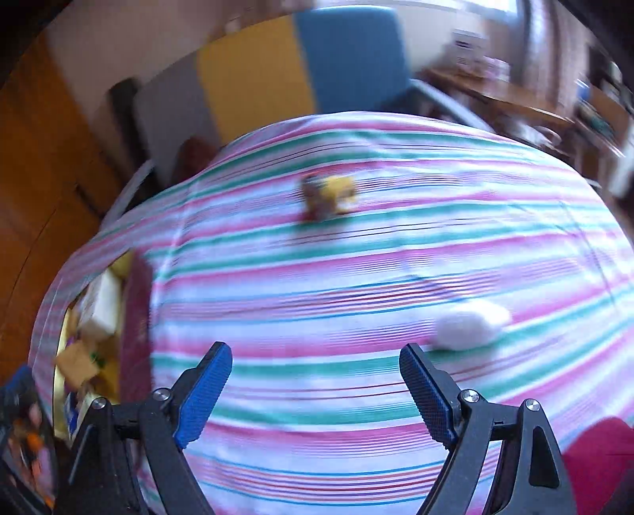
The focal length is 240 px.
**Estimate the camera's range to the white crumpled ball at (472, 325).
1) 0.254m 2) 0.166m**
2)

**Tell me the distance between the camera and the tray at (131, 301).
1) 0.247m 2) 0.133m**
1)

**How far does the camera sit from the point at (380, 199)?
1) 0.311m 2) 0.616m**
1)

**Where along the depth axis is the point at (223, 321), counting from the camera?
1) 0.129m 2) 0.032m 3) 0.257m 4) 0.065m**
3)

